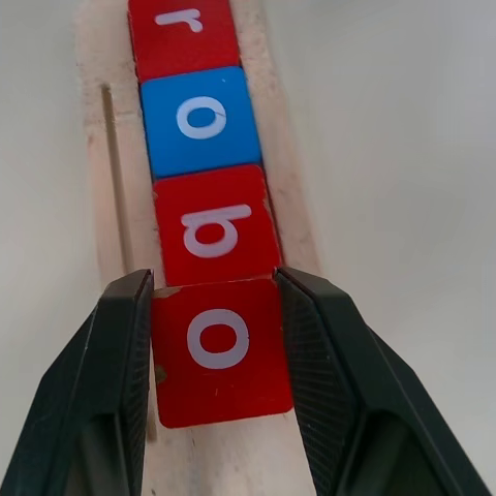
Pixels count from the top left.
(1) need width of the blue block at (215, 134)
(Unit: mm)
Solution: 31 mm or so.
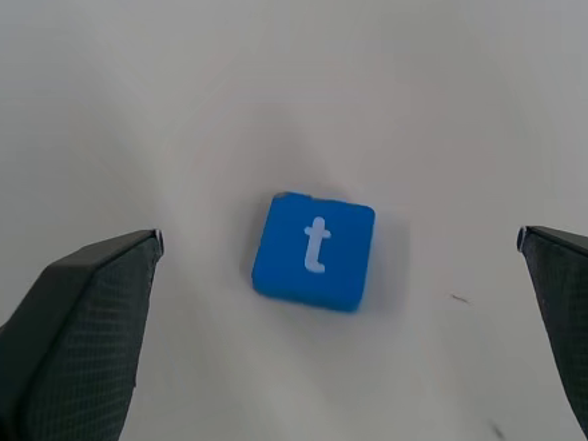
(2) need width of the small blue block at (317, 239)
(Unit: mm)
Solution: 32 mm or so.
